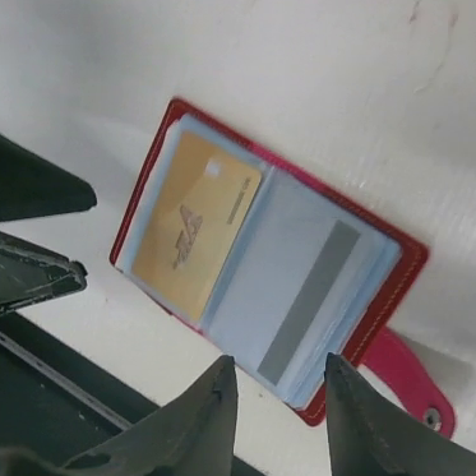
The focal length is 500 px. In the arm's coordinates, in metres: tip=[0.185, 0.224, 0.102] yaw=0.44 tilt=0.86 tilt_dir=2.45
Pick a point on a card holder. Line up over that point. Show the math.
Card holder: pixel (289, 275)
Spot straight below the gripper: (370, 322)
Offset right in the image: about -0.039 m
Offset up in the image: about 0.022 m
Image right, in the arm's axes = (cos(yaw), sin(yaw)) = (cos(0.44), sin(0.44)) = (0.905, 0.426)
Image up, in the arm's axes = (-sin(yaw), cos(yaw)) = (-0.426, 0.905)
Move = offset right * image right + offset up * image up = -0.039 * (0.905, 0.426) + 0.022 * (-0.426, 0.905) = (-0.045, 0.003) m
Goal = tip + move = (0.185, 0.224) + (-0.045, 0.003) = (0.140, 0.227) m
Distance to move = sqrt((-0.045)^2 + 0.003^2) = 0.045 m
Lined up to begin with (within 0.02 m)? 0.045 >= 0.02, so no
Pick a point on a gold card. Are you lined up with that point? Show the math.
Gold card: pixel (209, 188)
Spot straight below the gripper: (370, 322)
Offset right in the image: about -0.086 m
Offset up in the image: about 0.065 m
Image right, in the arm's axes = (cos(yaw), sin(yaw)) = (cos(0.44), sin(0.44)) = (0.905, 0.426)
Image up, in the arm's axes = (-sin(yaw), cos(yaw)) = (-0.426, 0.905)
Move = offset right * image right + offset up * image up = -0.086 * (0.905, 0.426) + 0.065 * (-0.426, 0.905) = (-0.106, 0.022) m
Goal = tip + move = (0.185, 0.224) + (-0.106, 0.022) = (0.079, 0.246) m
Distance to move = sqrt((-0.106)^2 + 0.022^2) = 0.108 m
Lined up (within 0.02 m)? 0.108 >= 0.02, so no
